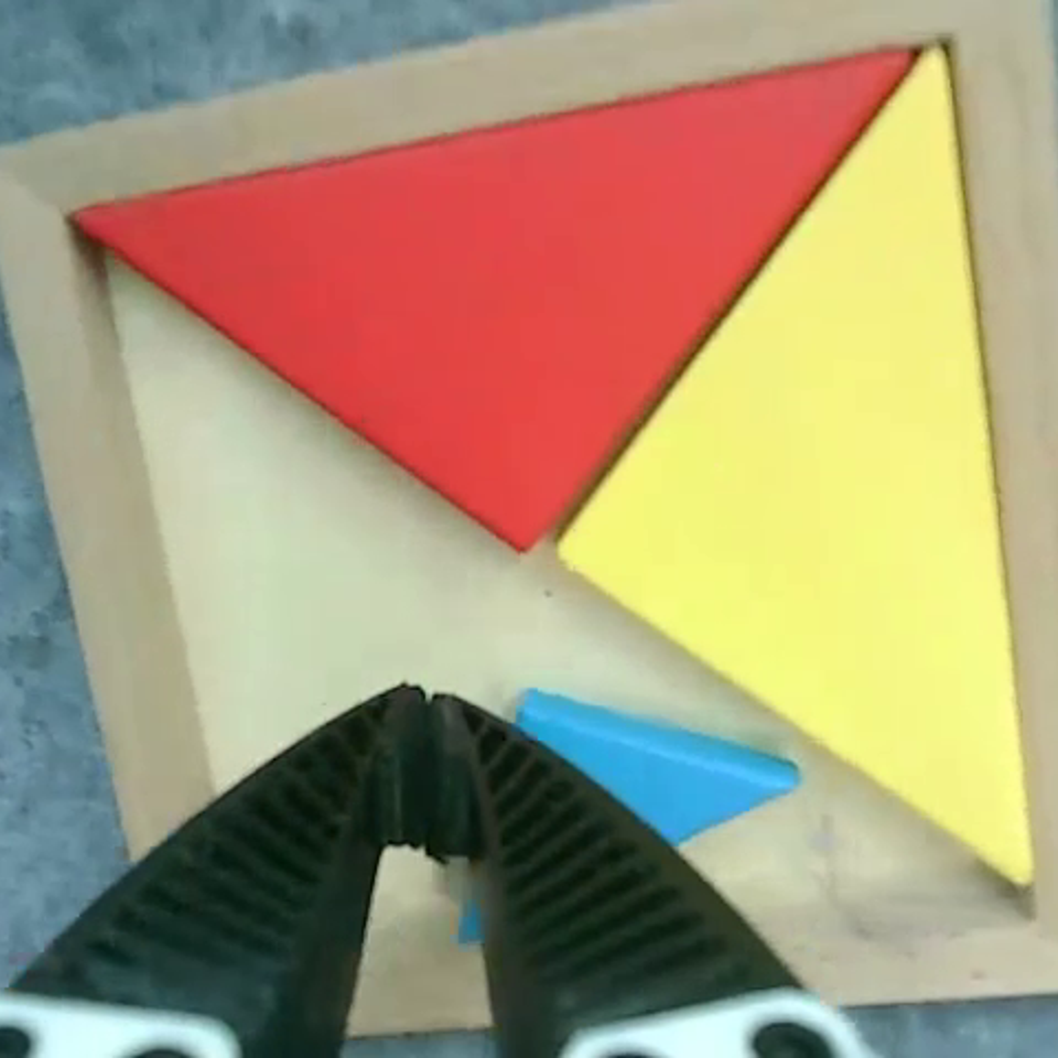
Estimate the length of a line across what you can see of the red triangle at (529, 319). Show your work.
True size ~ 4.4 cm
Opposite edges: (492, 129), (567, 510)
Size in the image = sqrt((567 - 492)**2 + (510 - 129)**2) = 388 px
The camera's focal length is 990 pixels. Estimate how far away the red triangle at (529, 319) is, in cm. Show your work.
Depth = focal length * true size / size in the image = 990 * 4.4 / 388 = 11.2 cm
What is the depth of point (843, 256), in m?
0.108
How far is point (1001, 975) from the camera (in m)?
0.120
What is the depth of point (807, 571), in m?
0.114
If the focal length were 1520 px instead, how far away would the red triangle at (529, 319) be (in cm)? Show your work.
Depth = focal length * true size / size in the image = 1520 * 4.4 / 388 = 17.2 cm
